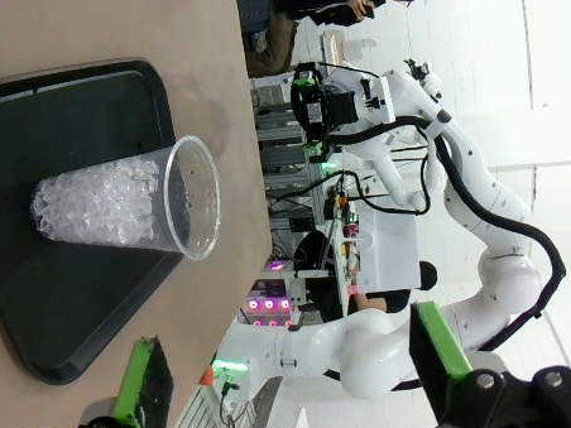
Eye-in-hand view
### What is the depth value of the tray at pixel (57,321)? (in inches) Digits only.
14.9

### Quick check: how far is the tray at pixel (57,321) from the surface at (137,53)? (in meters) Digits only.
0.334

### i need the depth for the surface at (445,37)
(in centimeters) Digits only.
361.2

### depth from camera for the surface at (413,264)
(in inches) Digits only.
101.6

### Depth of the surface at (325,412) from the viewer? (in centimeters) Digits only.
333.3

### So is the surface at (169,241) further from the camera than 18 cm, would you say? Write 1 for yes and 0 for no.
1

